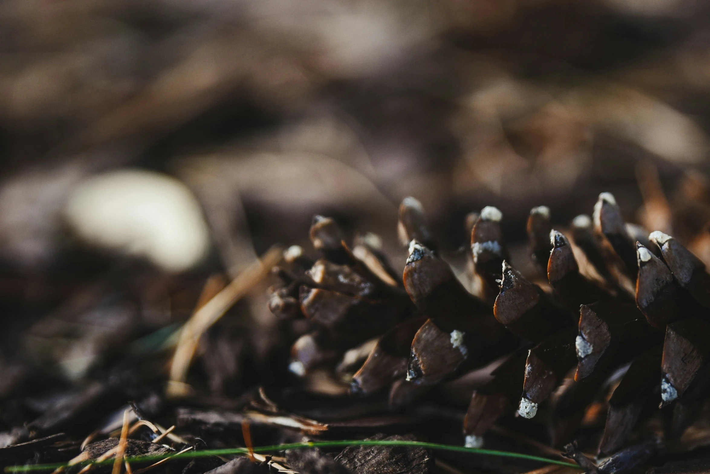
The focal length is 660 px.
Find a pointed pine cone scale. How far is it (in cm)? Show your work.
Location: (631, 399)
Edge pixels: (604, 455), (658, 344)
Size in pixels = √((658 - 604)² + (455 - 344)²) = 123 px
True size ≈ 1.8 cm
Depth = focal length · true size / size in pixels = 660 · 1.8 / 123 = 9.7 cm
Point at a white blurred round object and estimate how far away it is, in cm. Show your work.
Location: (141, 218)
Edge pixels: (71, 195), (209, 239)
Size in pixels = √((209 - 71)² + (239 - 195)²) = 145 px
True size ≈ 3.8 cm
Depth = focal length · true size / size in pixels = 660 · 3.8 / 145 = 17.3 cm
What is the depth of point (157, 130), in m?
0.209
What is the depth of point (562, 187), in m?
0.173
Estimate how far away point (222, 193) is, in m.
0.183
